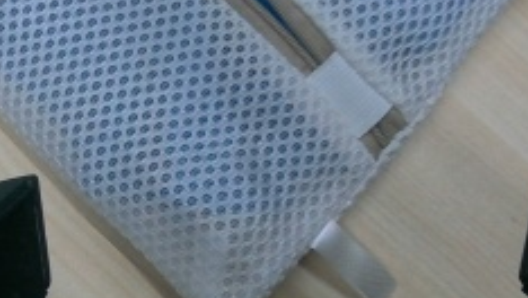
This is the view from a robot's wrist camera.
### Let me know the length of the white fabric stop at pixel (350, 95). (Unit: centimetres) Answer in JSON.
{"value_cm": 2.5}

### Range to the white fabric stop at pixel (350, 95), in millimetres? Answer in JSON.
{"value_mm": 157}

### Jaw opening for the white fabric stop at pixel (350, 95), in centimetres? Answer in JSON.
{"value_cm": 1.4}

